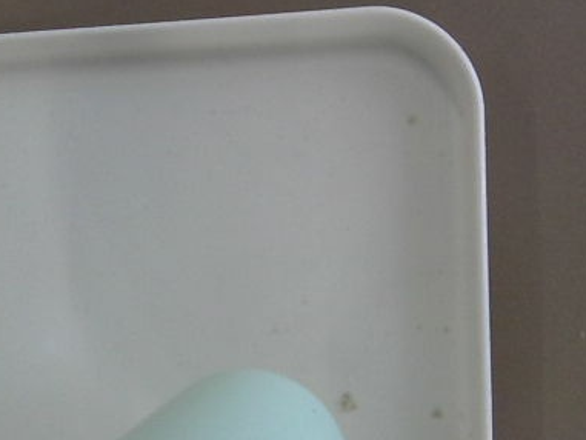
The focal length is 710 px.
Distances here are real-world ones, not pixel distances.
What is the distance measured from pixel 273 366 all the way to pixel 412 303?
53 mm

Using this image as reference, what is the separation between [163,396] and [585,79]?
17.7 centimetres

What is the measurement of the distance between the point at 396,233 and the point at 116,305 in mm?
103

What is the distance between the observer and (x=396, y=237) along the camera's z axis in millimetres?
234

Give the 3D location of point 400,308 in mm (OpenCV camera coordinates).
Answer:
(36, 29, 235)

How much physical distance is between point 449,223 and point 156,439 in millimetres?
112

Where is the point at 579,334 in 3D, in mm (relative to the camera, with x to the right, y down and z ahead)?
(91, 36, 226)

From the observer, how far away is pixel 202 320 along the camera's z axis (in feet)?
0.817

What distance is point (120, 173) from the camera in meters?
0.253

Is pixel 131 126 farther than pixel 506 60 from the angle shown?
Yes

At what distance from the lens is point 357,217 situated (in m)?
0.236

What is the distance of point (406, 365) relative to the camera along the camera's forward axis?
0.235 meters

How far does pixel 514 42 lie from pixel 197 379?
15.5cm

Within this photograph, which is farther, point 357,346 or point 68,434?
point 68,434

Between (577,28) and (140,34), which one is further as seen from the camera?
(140,34)

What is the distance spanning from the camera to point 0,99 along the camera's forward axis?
261 millimetres

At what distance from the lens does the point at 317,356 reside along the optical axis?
0.241m

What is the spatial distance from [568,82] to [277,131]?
0.095 metres

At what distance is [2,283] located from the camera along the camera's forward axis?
0.866 ft

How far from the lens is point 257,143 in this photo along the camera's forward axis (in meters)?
0.242

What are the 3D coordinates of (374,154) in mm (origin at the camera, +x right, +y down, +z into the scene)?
(27, -22, 234)
